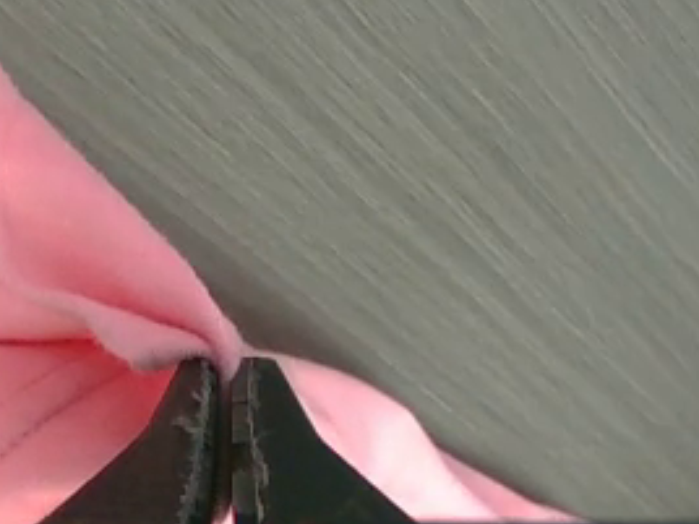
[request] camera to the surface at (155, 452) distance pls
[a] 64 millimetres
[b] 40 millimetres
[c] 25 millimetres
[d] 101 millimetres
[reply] [d] 101 millimetres
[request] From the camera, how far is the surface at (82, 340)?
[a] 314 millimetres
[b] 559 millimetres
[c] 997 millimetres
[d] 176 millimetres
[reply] [d] 176 millimetres
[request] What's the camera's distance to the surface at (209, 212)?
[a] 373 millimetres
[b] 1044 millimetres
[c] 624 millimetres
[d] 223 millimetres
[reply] [a] 373 millimetres
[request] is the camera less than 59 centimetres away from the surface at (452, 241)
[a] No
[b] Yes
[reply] [b] Yes
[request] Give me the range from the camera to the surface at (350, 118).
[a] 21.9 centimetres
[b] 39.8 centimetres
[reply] [b] 39.8 centimetres
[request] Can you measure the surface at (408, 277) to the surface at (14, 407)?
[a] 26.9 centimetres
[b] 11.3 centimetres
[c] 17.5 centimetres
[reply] [a] 26.9 centimetres
